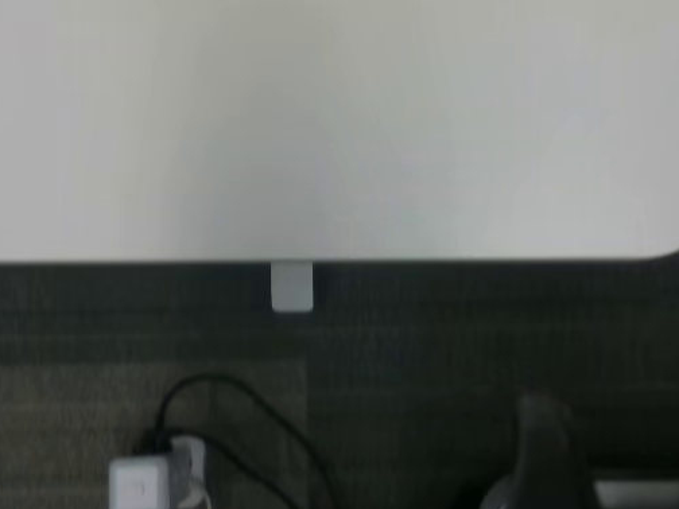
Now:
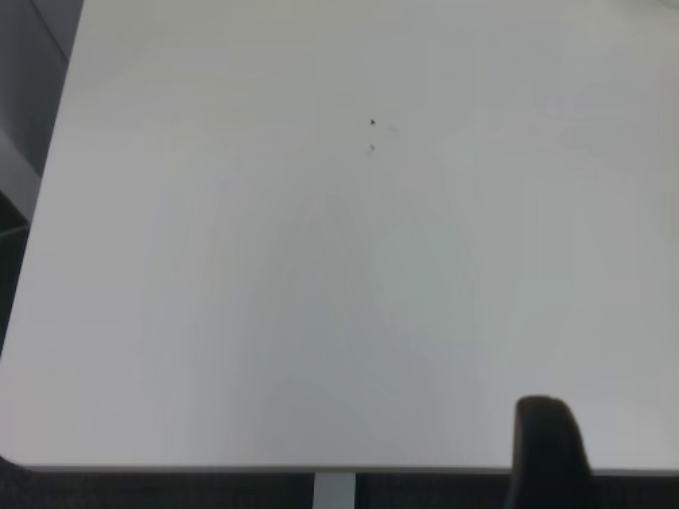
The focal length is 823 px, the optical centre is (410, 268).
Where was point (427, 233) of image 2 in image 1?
out of view
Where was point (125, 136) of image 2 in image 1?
out of view
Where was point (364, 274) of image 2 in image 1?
[307, 35]
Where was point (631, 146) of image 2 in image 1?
out of view
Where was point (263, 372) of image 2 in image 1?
[196, 155]
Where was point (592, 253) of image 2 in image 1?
[574, 10]
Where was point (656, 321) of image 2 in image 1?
[640, 92]
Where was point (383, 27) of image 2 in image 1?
out of view
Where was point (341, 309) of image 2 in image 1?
[282, 79]
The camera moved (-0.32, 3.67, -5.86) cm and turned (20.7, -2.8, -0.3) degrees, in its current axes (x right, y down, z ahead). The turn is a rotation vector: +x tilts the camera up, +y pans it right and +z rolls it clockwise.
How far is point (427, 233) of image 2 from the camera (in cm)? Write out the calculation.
In image 1: out of view, so can't triangulate
Estimated depth ≈ 53.5 cm
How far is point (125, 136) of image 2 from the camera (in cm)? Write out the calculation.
In image 1: out of view, so can't triangulate
Estimated depth ≈ 57.4 cm
